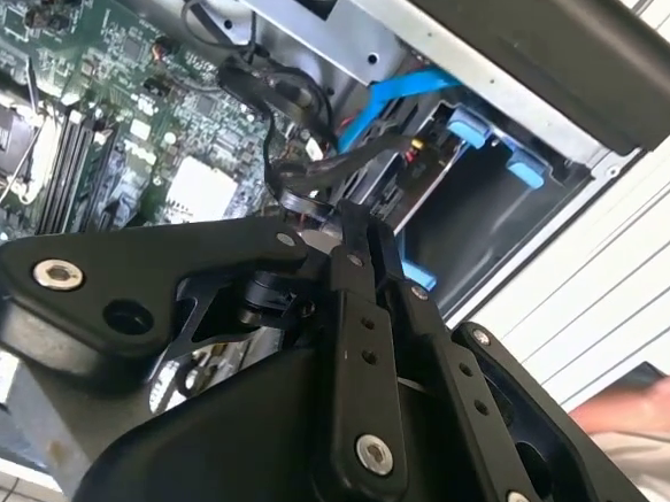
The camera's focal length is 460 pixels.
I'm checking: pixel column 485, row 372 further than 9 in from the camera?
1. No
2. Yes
1.
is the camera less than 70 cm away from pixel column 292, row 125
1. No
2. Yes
2.
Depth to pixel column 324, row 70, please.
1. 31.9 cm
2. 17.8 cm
1.
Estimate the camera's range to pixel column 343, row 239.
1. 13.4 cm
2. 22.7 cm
1.
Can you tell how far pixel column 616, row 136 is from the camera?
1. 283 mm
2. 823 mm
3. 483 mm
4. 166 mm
4.
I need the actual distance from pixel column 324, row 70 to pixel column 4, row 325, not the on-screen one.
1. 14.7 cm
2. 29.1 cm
2.
